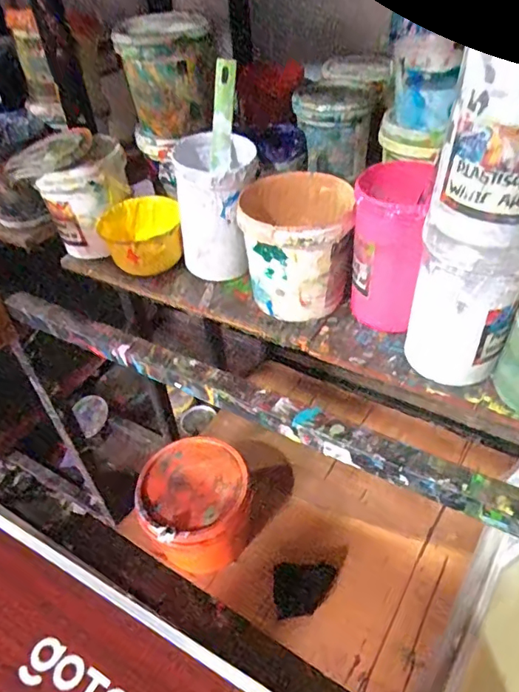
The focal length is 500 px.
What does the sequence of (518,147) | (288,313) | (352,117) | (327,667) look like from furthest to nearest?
(327,667)
(352,117)
(288,313)
(518,147)

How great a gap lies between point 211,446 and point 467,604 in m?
0.520

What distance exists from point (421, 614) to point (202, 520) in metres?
0.427

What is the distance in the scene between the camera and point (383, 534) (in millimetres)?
1002

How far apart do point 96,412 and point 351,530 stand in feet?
2.333

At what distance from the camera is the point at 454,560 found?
3.143ft

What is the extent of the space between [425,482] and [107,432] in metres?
0.988

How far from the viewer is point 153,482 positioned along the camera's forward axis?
0.948 m

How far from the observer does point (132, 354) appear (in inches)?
22.36

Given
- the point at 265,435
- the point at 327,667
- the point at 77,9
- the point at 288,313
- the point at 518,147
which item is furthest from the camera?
the point at 265,435

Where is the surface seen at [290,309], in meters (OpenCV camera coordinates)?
(0.035, -0.041, 0.557)

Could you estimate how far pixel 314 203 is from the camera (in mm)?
567

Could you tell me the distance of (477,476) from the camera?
423mm

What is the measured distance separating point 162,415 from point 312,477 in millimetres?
367

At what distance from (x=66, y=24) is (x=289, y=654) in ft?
3.371

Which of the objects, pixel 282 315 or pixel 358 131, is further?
pixel 358 131

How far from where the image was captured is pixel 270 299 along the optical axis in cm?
55.4

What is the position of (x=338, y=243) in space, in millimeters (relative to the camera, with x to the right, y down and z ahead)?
(80, -104, 510)

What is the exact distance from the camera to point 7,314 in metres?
0.677

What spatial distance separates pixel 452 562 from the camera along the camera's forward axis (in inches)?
37.60

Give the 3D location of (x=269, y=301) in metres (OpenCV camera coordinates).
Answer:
(0.011, -0.050, 0.561)

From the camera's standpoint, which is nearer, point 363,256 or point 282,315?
point 363,256
